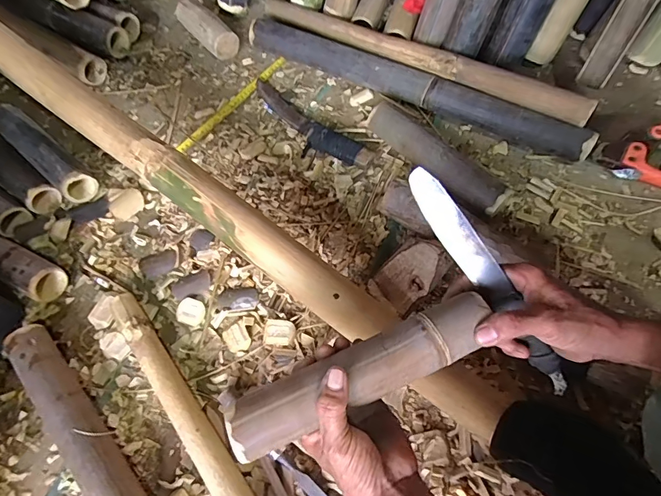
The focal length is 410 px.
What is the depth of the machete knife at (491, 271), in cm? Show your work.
Edges: (411, 171), (565, 389)
True span across the line of sight ≈ 27.1 cm
Span in pixels = √((565 - 411)² + (389 - 171)²) = 267 px
Depth = focal length · true span / span in pixels = 410 · 27.1 / 267 = 41.6 cm
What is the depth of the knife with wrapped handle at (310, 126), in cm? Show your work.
Edges: (256, 88), (370, 163)
True span across the line of sight ≈ 24.8 cm
Span in pixels = √((370 - 256)² + (163 - 88)²) = 136 px
Depth = focal length · true span / span in pixels = 410 · 24.8 / 136 = 74.8 cm
